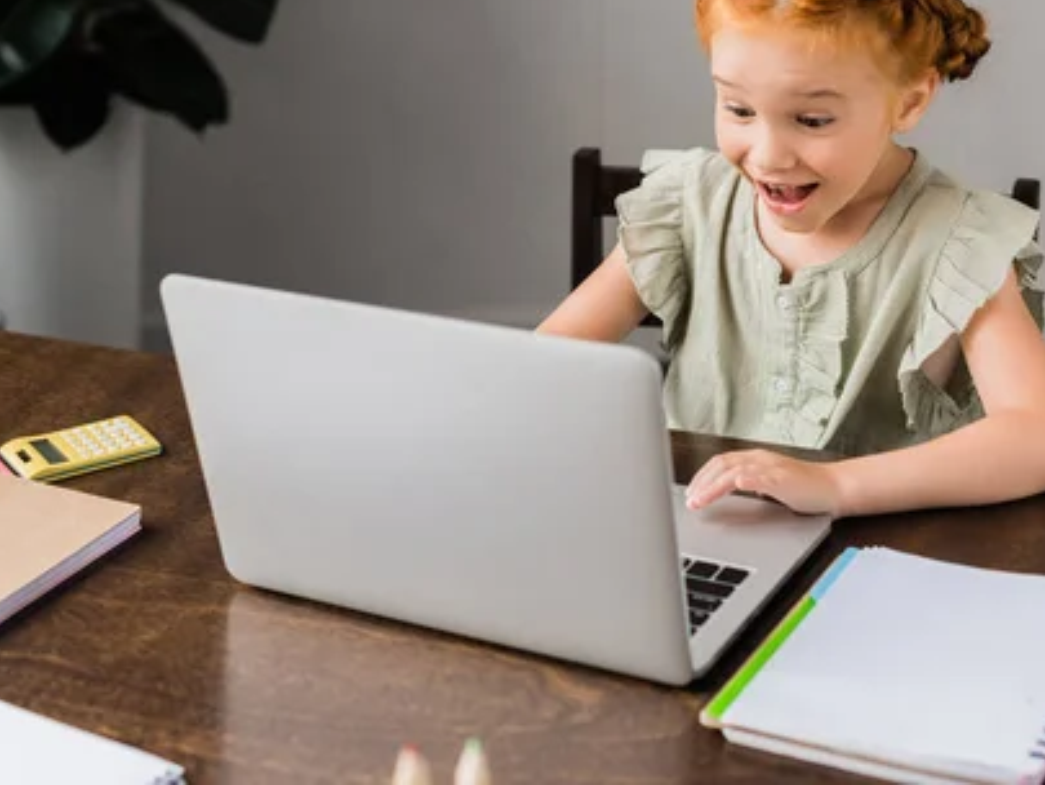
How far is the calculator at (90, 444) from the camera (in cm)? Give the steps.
Endpoints: (9, 466), (152, 434)
Physical size ≈ 10.7 cm
Apparent size = √((152 − 9)² + (466 − 434)²) = 147 px
Focal length ≈ 2020 px
Depth = focal length × physical size ÷ apparent size = 2020 × 10.7 ÷ 147 = 147.0 cm
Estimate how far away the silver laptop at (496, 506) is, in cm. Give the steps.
Endpoints: (178, 377), (831, 527)
Physical size ≈ 38.0 cm
Apparent size = √((831 − 178)² + (527 − 377)²) = 670 px
Depth = focal length × physical size ÷ apparent size = 2020 × 38.0 ÷ 670 = 114.6 cm
